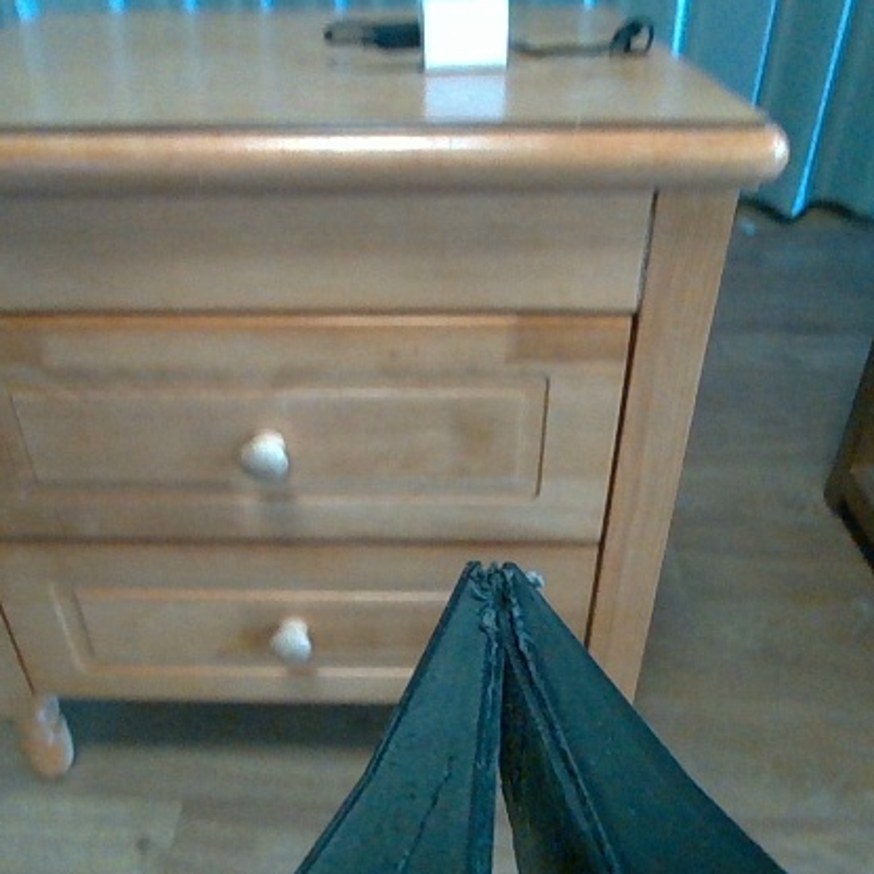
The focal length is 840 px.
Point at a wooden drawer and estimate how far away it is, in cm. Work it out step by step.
Position in the image: (398, 248)
Edges: (250, 196), (251, 309)
Apparent span = √((251 − 250)² + (309 − 196)²) = 113 px
Real span ≈ 5.6 cm
Distance = focal length × real span ÷ apparent span = 840 × 5.6 ÷ 113 = 41.6 cm
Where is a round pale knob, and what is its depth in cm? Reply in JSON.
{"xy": [290, 641], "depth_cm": 51.7}
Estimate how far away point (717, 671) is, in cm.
72.2
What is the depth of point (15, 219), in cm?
38.3
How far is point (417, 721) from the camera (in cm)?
7.1
